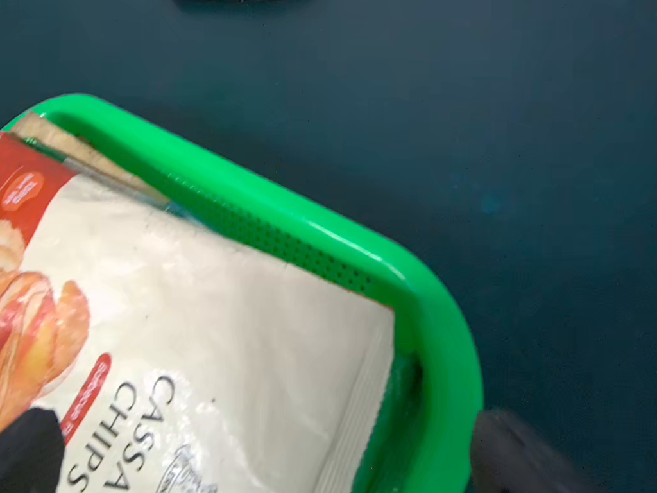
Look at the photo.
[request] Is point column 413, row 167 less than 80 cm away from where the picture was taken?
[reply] Yes
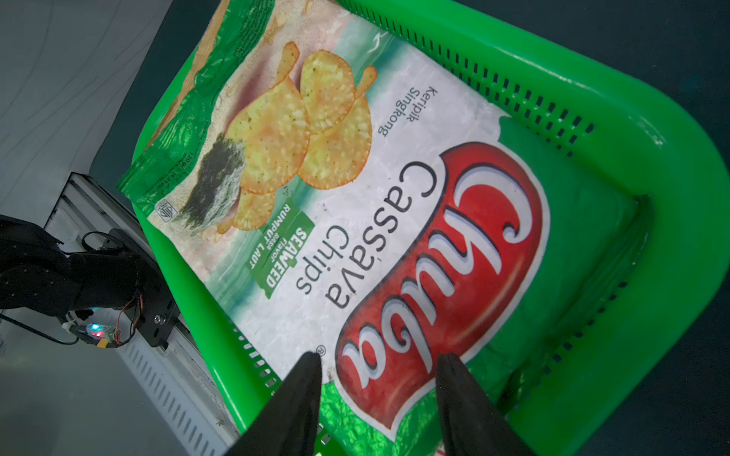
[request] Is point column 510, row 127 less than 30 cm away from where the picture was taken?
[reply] Yes
